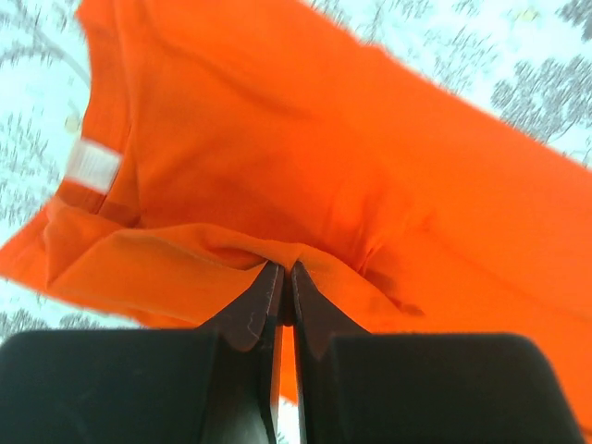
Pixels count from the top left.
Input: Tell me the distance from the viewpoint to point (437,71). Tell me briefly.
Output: Point (437,71) sits 21.6 cm from the camera.
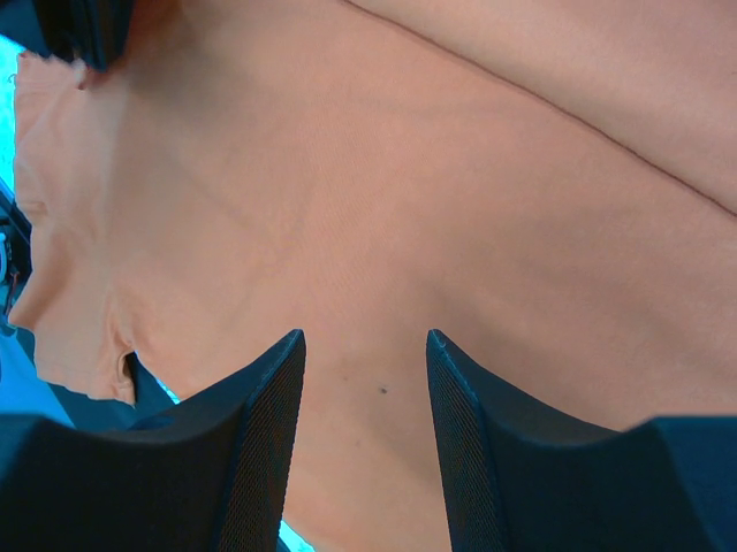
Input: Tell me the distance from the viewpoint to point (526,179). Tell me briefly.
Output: Point (526,179) sits 18.3 cm from the camera.
